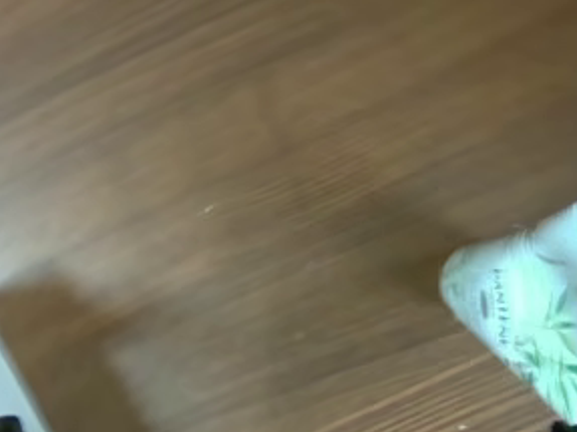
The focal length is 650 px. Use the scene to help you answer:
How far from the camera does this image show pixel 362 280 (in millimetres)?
412

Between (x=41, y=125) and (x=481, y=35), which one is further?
(x=41, y=125)

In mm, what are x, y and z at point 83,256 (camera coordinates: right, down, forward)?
(-135, 27, 435)

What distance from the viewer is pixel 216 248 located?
1.392ft

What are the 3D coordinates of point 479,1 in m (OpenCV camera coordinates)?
(0.122, -0.137, 0.410)

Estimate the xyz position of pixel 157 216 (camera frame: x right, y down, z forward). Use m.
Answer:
(-0.085, 0.000, 0.430)

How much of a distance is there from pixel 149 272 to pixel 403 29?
22.7 centimetres

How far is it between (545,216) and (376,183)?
10.6cm

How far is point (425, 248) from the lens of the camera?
0.41 m

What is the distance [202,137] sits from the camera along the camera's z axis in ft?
1.40

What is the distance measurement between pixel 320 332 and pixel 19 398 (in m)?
0.20

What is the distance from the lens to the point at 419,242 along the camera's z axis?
409 mm

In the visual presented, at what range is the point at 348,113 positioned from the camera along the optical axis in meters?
0.42

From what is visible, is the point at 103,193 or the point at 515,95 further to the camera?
the point at 103,193

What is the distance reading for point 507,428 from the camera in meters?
0.40

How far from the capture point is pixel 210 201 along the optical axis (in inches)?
16.77

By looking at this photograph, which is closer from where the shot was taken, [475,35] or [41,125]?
[475,35]

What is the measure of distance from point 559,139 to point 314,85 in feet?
0.52

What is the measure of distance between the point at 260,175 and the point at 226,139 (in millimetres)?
33

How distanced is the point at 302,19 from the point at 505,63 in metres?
0.13

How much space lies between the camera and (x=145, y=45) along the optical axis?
1.427 feet
